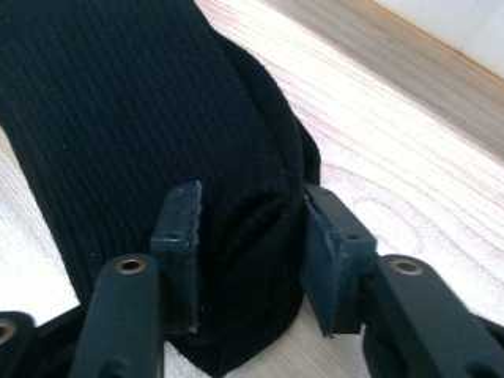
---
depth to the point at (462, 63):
131 mm.
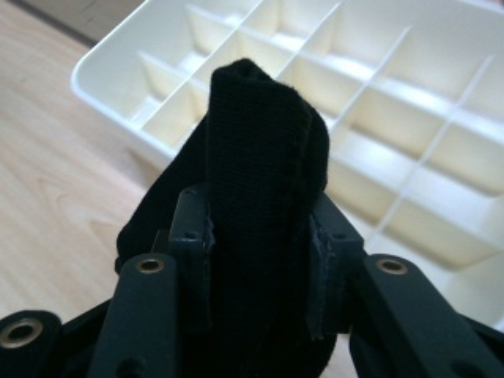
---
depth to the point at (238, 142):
79 mm.
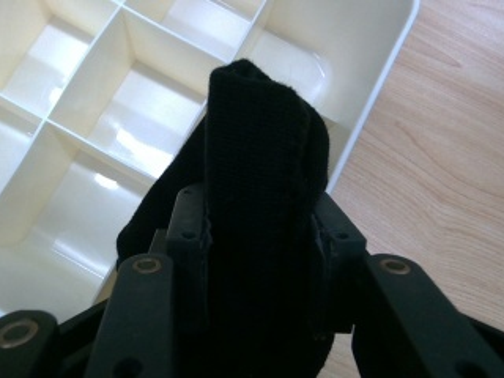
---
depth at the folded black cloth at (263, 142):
78 mm.
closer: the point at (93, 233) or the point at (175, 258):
The point at (175, 258).
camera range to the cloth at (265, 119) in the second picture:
78 mm.
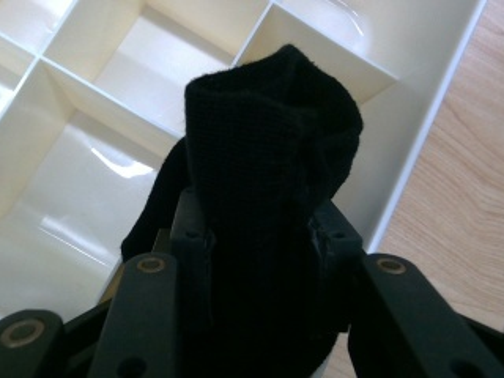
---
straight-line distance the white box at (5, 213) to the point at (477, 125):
245 mm.
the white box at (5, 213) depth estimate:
137 mm.
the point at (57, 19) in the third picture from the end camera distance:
376 mm.
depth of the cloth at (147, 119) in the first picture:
96 mm.
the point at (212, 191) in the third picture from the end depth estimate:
83 mm.
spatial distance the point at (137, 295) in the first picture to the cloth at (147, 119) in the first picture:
55 mm.
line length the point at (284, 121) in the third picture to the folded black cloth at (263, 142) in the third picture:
6 mm.
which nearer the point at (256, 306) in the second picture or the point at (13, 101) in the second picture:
The point at (256, 306) in the second picture.
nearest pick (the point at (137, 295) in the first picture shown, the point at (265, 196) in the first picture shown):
The point at (137, 295) in the first picture shown.
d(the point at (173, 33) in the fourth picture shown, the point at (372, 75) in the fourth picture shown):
95 mm.
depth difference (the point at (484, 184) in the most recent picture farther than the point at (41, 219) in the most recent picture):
57 mm.
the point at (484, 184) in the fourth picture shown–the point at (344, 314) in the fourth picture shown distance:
163 mm.
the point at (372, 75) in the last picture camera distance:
138 mm.
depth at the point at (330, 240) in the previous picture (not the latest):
78 mm.
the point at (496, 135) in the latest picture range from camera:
205 mm.
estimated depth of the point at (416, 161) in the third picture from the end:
268 mm.
